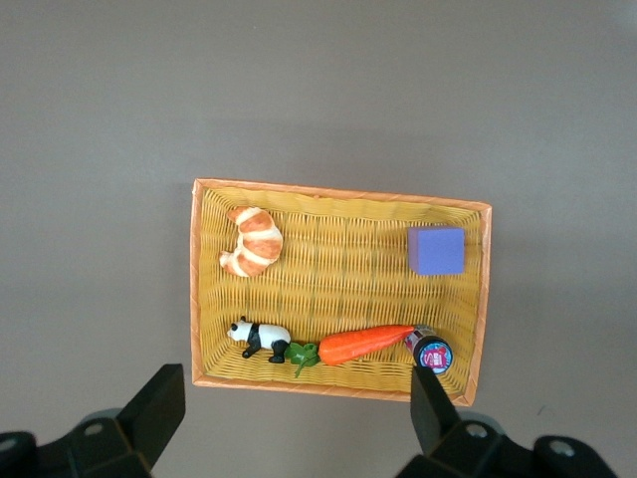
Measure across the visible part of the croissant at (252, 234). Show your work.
Actual size: about 9.5 cm
Edge pixels: (245, 276), (258, 208)
Apparent size = sqrt((258 - 245)^2 + (276 - 208)^2) = 69 px
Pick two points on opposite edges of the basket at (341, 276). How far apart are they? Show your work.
Actual size: about 39.5 cm
Edge pixels: (190, 280), (486, 303)
Apparent size = sqrt((486 - 190)^2 + (303 - 280)^2) = 297 px
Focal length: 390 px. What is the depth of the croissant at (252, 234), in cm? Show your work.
Depth = focal length * actual size / apparent size = 390 * 9.5 / 69 = 53.7 cm
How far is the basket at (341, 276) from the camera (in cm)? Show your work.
Depth = focal length * actual size / apparent size = 390 * 39.5 / 297 = 51.9 cm
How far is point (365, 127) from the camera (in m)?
0.556
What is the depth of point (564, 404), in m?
0.604
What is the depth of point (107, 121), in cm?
55.2
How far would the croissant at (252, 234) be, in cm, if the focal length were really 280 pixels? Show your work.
Depth = focal length * actual size / apparent size = 280 * 9.5 / 69 = 38.6 cm
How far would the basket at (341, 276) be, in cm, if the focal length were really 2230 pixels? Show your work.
Depth = focal length * actual size / apparent size = 2230 * 39.5 / 297 = 296.6 cm
